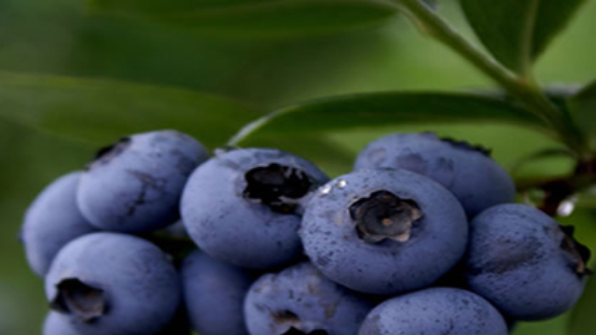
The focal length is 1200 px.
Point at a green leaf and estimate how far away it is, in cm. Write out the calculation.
Location: (390, 112)
Edges: (230, 142), (537, 118)
Size in pixels = √((537 − 230)² + (142 − 118)²) = 308 px
True size ≈ 3.5 cm
Distance = focal length × true size ÷ size in pixels = 1200 × 3.5 ÷ 308 = 13.6 cm
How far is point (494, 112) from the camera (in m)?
0.139
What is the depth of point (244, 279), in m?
0.129
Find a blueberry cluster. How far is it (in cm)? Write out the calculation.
Location: (292, 260)
Edges: (27, 256), (584, 260)
Size in pixels = √((584 − 27)² + (260 − 256)²) = 557 px
True size ≈ 5.6 cm
Distance = focal length × true size ÷ size in pixels = 1200 × 5.6 ÷ 557 = 12.1 cm
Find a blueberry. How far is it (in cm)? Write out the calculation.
Location: (384, 230)
Edges: (301, 229), (466, 232)
Size in pixels = √((466 − 301)² + (232 − 229)²) = 165 px
True size ≈ 1.5 cm
Distance = focal length × true size ÷ size in pixels = 1200 × 1.5 ÷ 165 = 10.9 cm
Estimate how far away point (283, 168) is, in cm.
12.1
